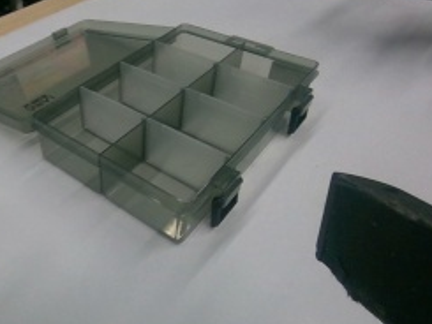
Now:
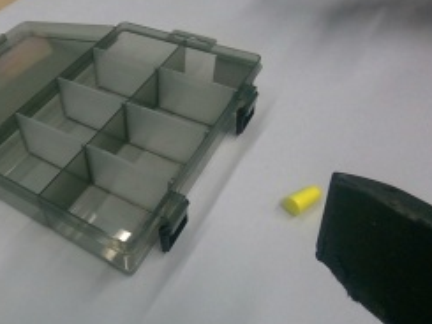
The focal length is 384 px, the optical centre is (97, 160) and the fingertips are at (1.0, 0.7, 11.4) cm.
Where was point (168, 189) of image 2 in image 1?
[224, 163]
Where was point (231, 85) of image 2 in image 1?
[288, 83]
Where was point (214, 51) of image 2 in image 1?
[271, 57]
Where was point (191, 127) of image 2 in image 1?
[248, 114]
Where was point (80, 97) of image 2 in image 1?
[140, 81]
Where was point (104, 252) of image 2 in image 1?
[156, 217]
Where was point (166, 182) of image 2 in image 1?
[223, 157]
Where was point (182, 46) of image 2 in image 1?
[239, 49]
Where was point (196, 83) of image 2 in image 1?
[253, 79]
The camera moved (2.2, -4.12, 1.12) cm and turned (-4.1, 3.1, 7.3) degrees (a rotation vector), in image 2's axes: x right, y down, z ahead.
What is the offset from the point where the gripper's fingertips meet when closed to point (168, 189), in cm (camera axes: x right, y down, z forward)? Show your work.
In image 1: (224, 163)
Lens distortion: small
With the camera's turn undone = (224, 163) rotated by (4.1, -3.1, -7.3) degrees = (199, 121)
Parallax in y = 121 - 189 = -68 px
Pixels from centre = 121 - 160 = -39 px
Depth = (focal length × move down - pixels from centre × move ahead) / parallax = (384 × (-4.12) - (-39) × 1.12) / (-68) = (-1582.08 - (-43.68)) / (-68) = -1538.4 / (-68) = 22.6 cm
Right of the camera = (x - centre x) × depth / focal length = (168 - 97) × 22.6 / 384 = 4.2 cm
Down from the camera = (y - centre y) × depth / focal length = (189 - 160) × 22.6 / 384 = 1.7 cm
From the fingertips = (right, down, depth) - fingertips = (4.2, 1.7, 22.6) - (1.0, 0.7, 11.4) = (3.2, 1.0, 11.2) cm
Between the fingers? no
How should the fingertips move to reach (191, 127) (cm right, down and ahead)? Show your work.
In image 1: (248, 114)
Lens distortion: small
With the camera's turn undone = (248, 114) rotated by (4.1, -3.1, -7.3) degrees = (218, 70)
Parallax in y = 70 - 127 = -57 px
Pixels from centre = 70 - 160 = -90 px
Depth = (focal length × move down - pixels from centre × move ahead) / parallax = (384 × (-4.12) - (-90) × 1.12) / (-57) = (-1582.08 - (-100.8)) / (-57) = -1481.28 / (-57) = 26.0 cm
Right of the camera = (x - centre x) × depth / focal length = (191 - 97) × 26.0 / 384 = 6.4 cm
Down from the camera = (y - centre y) × depth / focal length = (127 - 160) × 26.0 / 384 = -2.2 cm
From the fingertips = (right, down, depth) - fingertips = (6.4, -2.2, 26.0) - (1.0, 0.7, 11.4) = (5.4, -2.9, 14.6) cm
Between the fingers? no
